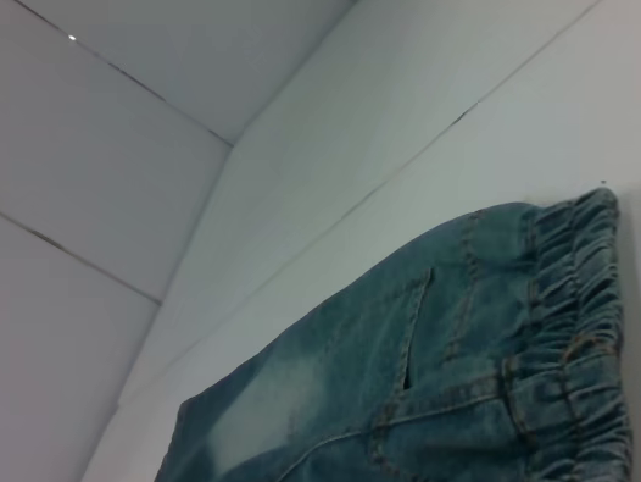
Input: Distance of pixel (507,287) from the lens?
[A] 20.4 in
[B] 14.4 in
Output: [B]
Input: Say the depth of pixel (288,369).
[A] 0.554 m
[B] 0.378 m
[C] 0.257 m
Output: [A]
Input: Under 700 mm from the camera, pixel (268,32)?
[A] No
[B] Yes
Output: [A]
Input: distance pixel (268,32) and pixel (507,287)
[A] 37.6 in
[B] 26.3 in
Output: [A]
